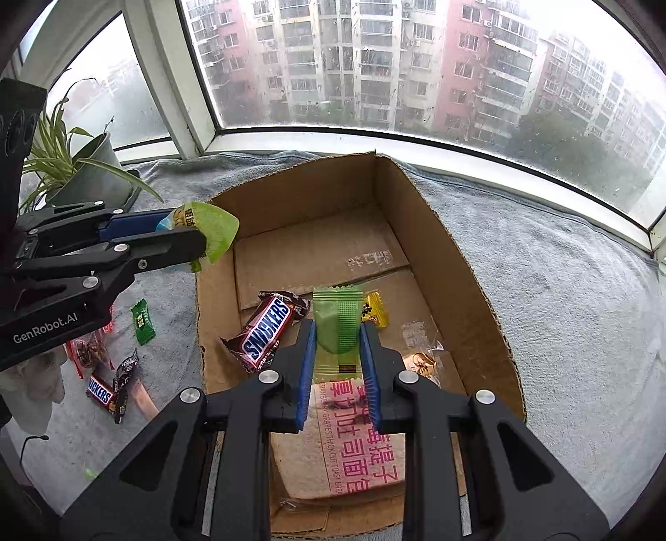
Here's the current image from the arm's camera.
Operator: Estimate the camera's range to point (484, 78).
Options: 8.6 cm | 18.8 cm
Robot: 18.8 cm
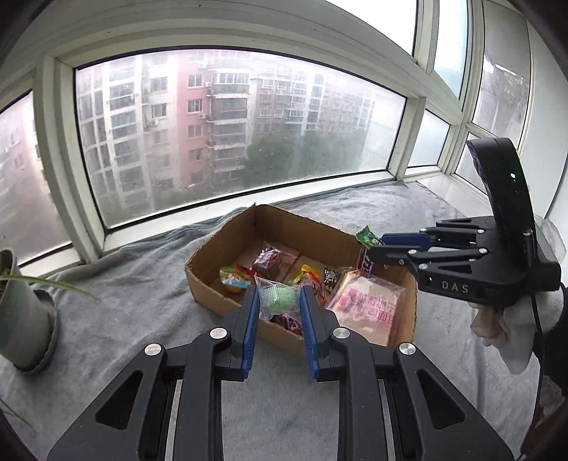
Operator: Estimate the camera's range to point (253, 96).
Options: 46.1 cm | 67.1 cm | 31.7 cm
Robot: 31.7 cm
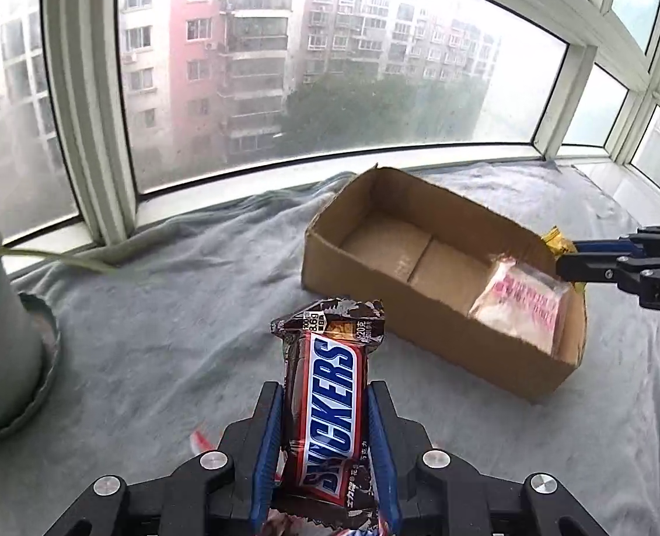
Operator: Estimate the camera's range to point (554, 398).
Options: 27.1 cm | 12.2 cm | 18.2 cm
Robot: 27.1 cm
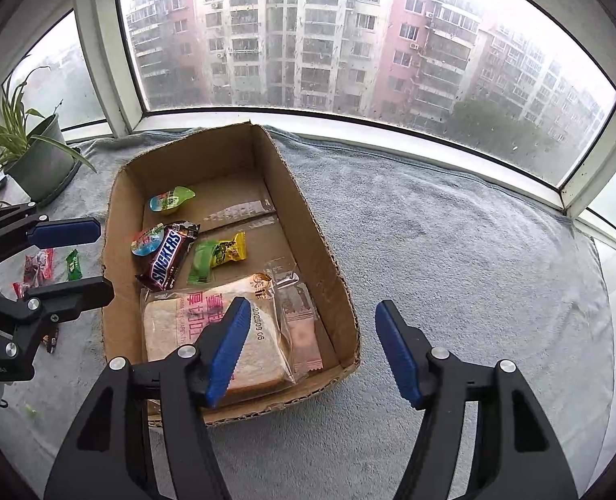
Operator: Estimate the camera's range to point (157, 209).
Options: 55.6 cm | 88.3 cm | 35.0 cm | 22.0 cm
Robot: 22.0 cm
